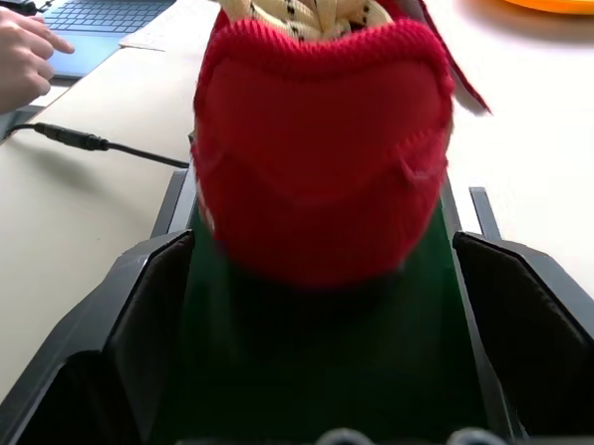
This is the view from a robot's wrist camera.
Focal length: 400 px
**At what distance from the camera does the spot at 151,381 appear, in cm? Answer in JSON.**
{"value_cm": 7.1}

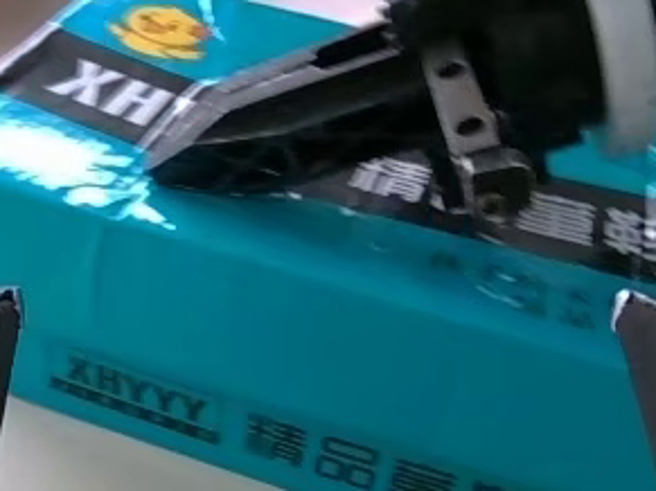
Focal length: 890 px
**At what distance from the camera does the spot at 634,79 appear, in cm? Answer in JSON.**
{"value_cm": 19.6}

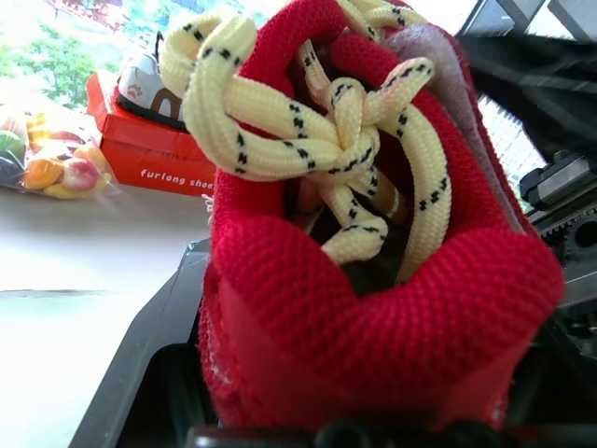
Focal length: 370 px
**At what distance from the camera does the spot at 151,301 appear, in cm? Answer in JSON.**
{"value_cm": 7.1}

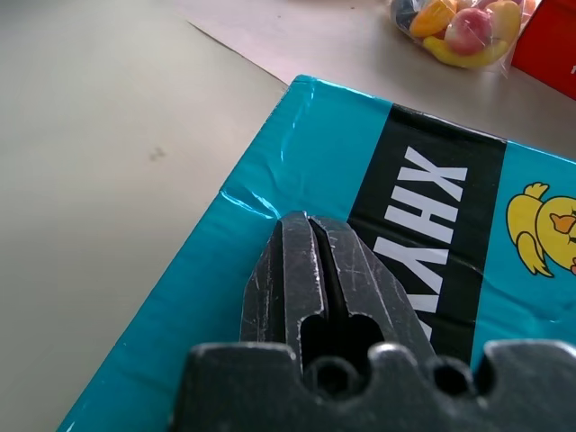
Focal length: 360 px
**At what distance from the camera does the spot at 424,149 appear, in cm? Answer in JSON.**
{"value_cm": 12.7}

